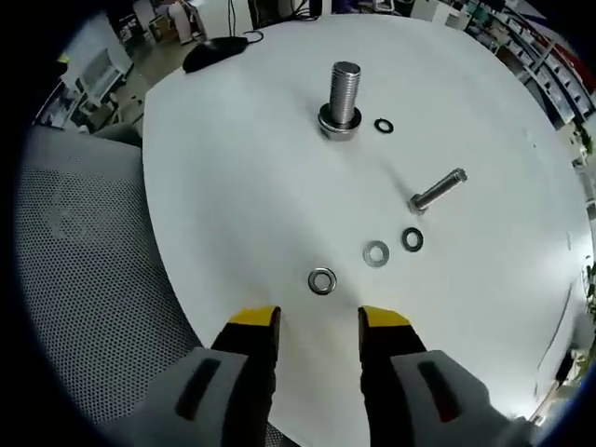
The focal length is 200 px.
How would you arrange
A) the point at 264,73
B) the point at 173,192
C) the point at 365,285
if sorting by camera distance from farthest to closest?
the point at 264,73, the point at 173,192, the point at 365,285

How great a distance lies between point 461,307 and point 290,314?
0.497 ft

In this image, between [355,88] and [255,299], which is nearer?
[355,88]

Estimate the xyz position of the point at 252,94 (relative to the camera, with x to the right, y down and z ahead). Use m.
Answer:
(-0.063, -0.141, 0.181)

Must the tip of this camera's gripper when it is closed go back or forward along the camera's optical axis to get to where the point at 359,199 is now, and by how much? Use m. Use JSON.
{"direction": "forward", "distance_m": 0.020}

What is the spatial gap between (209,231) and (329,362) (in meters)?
0.14

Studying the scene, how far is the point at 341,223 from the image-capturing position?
0.14 m

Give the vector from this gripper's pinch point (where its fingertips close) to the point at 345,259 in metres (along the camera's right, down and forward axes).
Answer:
(0.016, -0.027, 0.011)

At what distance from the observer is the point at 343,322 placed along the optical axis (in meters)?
0.13

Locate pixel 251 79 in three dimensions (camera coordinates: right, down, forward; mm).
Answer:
(-70, -173, 189)

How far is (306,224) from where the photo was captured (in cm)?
14.5

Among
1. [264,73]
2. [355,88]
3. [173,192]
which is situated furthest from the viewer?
[264,73]

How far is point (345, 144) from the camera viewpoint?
6.28 inches

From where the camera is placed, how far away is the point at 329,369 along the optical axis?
11.9 centimetres

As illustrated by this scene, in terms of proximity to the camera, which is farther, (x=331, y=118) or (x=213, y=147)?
(x=213, y=147)

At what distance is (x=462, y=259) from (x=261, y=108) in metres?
0.24

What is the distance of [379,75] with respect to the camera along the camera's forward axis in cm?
18.4

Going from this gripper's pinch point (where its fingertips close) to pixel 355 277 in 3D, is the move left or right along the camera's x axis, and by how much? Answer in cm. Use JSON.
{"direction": "right", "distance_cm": 2.3}

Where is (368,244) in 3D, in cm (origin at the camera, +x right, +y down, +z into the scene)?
(4.4, 1.8, 14.0)

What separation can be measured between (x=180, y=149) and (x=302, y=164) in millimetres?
138

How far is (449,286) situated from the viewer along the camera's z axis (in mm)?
128

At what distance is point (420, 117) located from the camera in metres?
0.17

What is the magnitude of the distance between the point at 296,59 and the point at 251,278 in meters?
0.27

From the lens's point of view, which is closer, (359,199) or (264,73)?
(359,199)

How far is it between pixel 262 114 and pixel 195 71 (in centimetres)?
20.0

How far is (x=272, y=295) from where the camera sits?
0.440 feet

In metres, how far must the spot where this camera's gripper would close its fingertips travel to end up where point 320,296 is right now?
0.006
